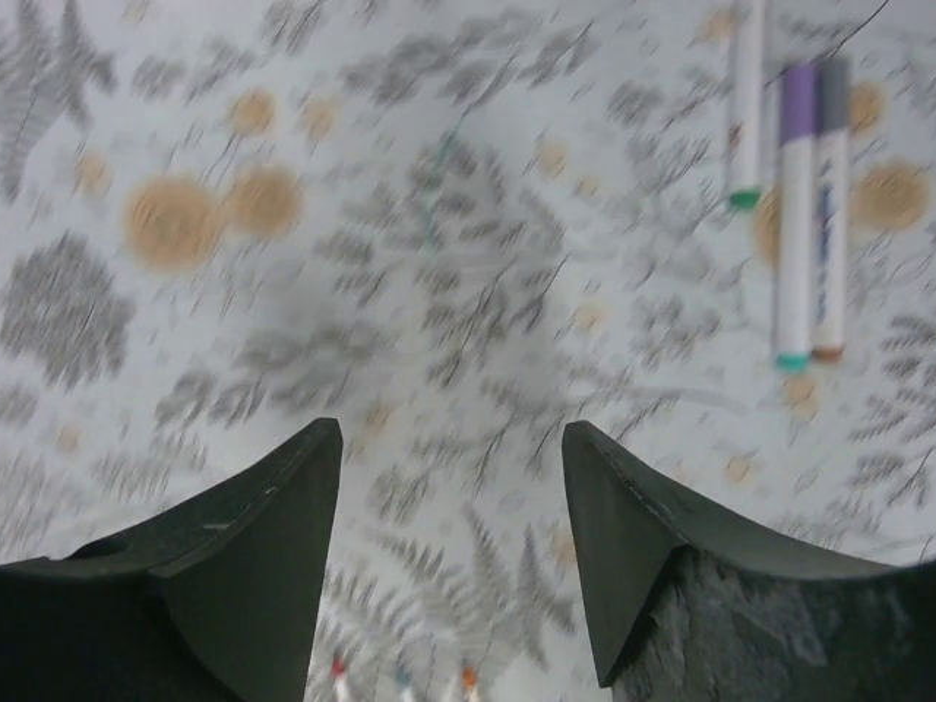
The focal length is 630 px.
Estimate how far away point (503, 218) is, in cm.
26.2
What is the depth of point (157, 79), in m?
0.264
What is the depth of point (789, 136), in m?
0.252
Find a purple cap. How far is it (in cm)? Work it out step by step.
Pixel: (799, 106)
Opposite edges: (799, 65), (799, 138)
Span in pixels = 138 - 65 = 73 px
Physical span ≈ 3.0 cm
Distance from the camera = focal length * physical span / span in pixels = 630 * 3.0 / 73 = 25.9 cm
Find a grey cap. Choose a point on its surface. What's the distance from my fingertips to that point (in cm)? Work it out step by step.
Where the fingertips would meet: pixel (451, 436), depth ≈ 14.9 cm
Grey cap: pixel (834, 66), depth ≈ 25.2 cm
Forward = object depth - fingertip depth = 25.2 - 14.9 = 10.3 cm
Right of the fingertips ≈ 15.4 cm
Down from the fingertips ≈ -13.6 cm
Straight-line distance = sqrt(forward^2 + right^2 + down^2) = sqrt(10.3^2 + 15.4^2 + (-13.6)^2) = 23.0 cm
